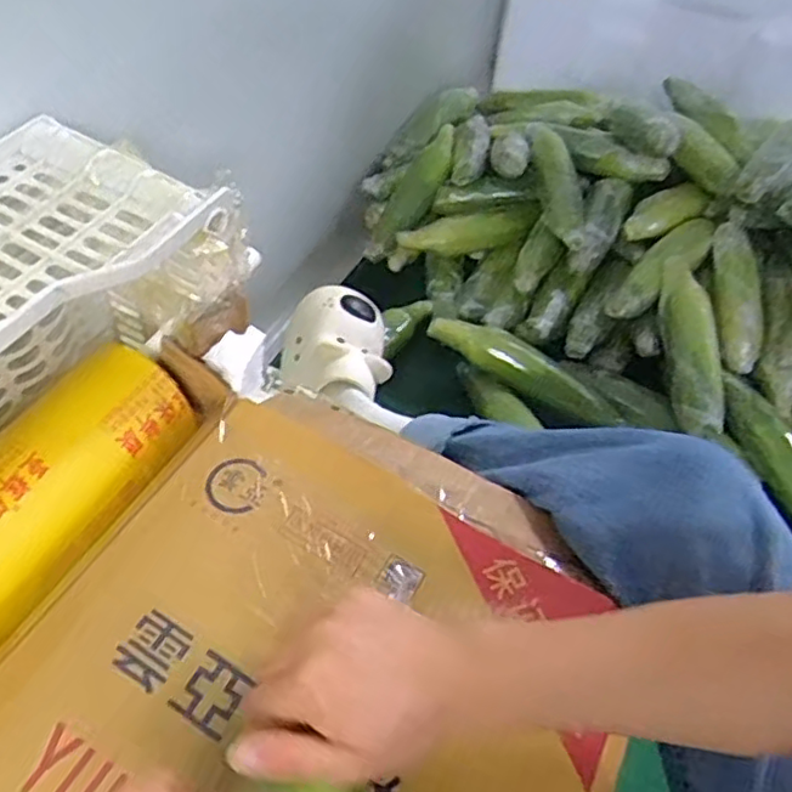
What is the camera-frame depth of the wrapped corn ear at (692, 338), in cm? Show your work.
Opposite edges: (679, 259), (703, 437)
Physical size across the line of sight: about 21.4 cm
Apparent size = sqrt((703 - 679)^2 + (437 - 259)^2) = 180 px
Focal length: about 730 px
Depth = focal length * physical size / apparent size = 730 * 21.4 / 180 = 86.8 cm
